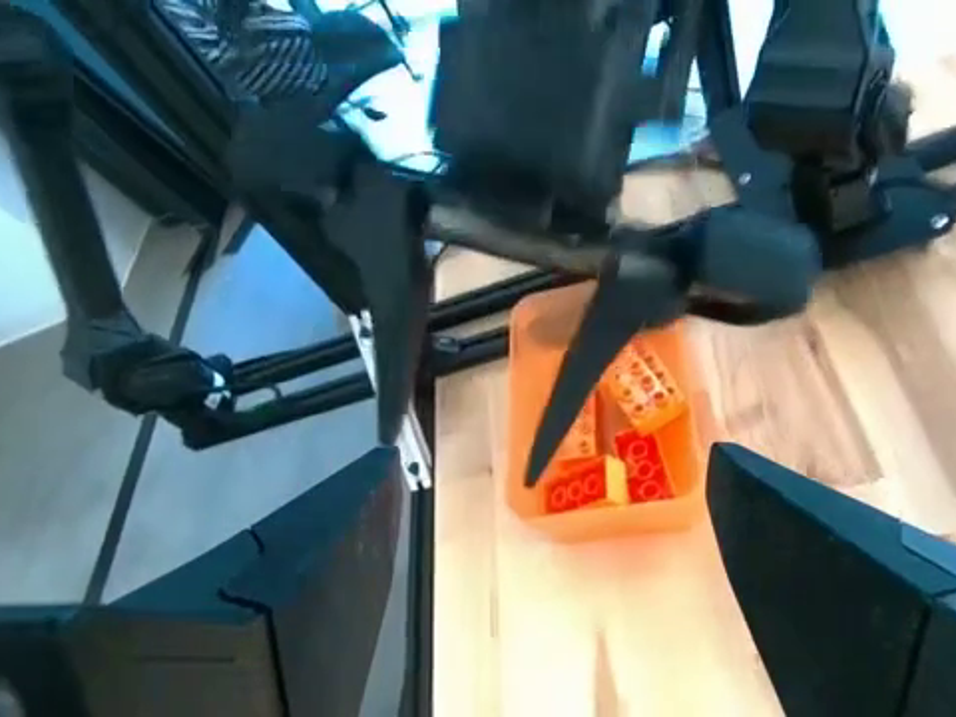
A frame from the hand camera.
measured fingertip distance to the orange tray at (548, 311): 0.41 meters
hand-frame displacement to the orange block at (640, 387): right by 0.09 meters; down by 0.12 meters; forward by 0.32 meters
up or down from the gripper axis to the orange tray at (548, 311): down
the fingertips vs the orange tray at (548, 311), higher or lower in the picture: lower
